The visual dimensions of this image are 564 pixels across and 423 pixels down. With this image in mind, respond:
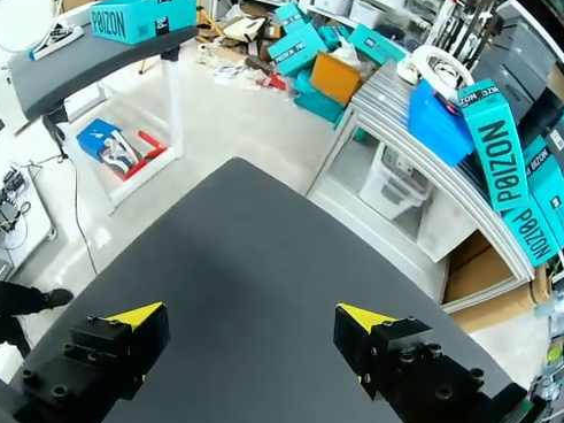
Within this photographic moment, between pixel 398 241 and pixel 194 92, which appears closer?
pixel 398 241

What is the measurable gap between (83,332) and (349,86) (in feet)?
5.678

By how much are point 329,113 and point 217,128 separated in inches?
32.82

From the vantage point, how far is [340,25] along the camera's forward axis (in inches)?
57.74

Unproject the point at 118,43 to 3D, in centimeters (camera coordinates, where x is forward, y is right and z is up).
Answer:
(54.8, -53.6, 60.5)

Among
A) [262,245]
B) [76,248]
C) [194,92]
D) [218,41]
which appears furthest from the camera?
[218,41]

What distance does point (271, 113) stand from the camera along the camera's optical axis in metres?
1.716

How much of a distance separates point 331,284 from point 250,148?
1297 millimetres

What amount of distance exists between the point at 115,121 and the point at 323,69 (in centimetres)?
153.0

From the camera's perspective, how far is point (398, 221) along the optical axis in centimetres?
129.0

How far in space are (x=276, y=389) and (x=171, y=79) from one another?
1.076 m

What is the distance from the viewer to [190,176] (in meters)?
1.295

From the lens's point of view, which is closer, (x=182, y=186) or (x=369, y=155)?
(x=182, y=186)

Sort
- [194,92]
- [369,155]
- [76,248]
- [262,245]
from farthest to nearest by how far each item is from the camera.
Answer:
[194,92]
[369,155]
[76,248]
[262,245]

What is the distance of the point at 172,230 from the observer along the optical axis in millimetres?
291

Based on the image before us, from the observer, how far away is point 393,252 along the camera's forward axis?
46.58 inches

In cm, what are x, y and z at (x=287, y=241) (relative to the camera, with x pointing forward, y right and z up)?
(32.6, 0.8, -4.1)

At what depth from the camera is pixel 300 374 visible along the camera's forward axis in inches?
9.46

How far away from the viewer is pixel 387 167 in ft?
3.364

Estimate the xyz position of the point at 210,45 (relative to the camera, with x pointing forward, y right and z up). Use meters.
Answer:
(2.022, -0.673, 1.745)

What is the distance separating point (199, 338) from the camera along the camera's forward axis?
0.234 meters

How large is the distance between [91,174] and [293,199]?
0.956 m

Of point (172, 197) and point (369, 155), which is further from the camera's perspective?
point (369, 155)
